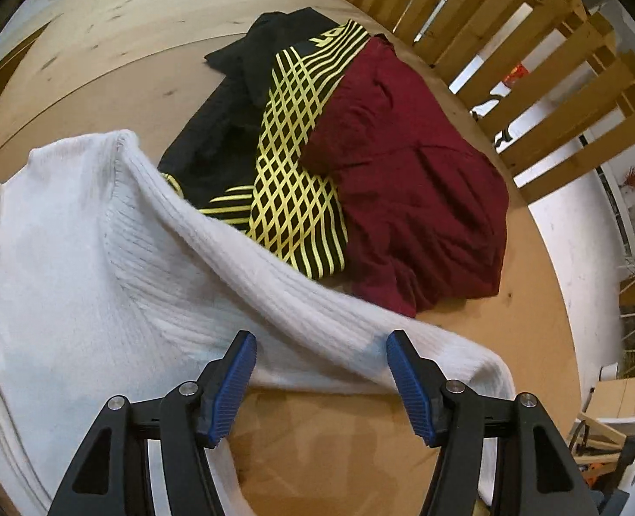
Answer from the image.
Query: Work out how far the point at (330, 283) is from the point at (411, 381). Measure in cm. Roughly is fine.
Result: ~10 centimeters
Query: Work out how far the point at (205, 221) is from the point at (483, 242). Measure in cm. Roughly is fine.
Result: ~18 centimeters
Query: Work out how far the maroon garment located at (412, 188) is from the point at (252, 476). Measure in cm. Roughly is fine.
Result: ~22 centimeters
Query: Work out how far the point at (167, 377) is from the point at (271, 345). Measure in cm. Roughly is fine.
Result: ~7 centimeters
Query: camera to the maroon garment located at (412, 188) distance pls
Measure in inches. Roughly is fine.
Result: ~7 inches
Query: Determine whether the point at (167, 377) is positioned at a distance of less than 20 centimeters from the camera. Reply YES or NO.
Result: YES
